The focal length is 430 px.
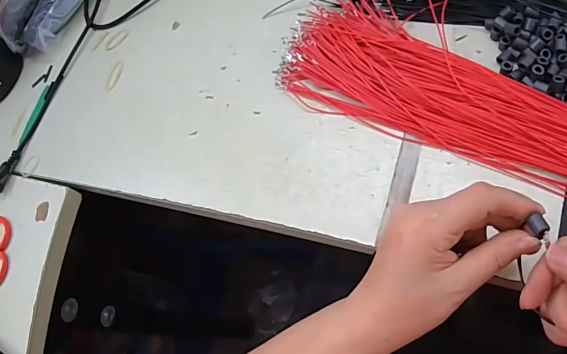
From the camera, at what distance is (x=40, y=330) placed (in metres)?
0.390

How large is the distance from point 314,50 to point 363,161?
11.3 centimetres

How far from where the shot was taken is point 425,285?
0.733ft

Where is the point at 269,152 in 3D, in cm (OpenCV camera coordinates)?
(-1.2, -2.0, 35.8)

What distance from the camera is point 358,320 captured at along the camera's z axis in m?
0.255

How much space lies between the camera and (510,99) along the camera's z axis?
300mm

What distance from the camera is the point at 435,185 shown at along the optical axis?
305mm

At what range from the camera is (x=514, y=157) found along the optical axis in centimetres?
29.0

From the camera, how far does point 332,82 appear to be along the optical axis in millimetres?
356

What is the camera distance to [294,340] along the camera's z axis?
0.925 feet

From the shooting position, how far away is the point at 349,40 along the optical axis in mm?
358

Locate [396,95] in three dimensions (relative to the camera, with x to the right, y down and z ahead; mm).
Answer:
(85, -66, 329)

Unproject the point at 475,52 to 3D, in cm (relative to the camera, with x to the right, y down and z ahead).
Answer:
(15.9, -11.6, 34.3)
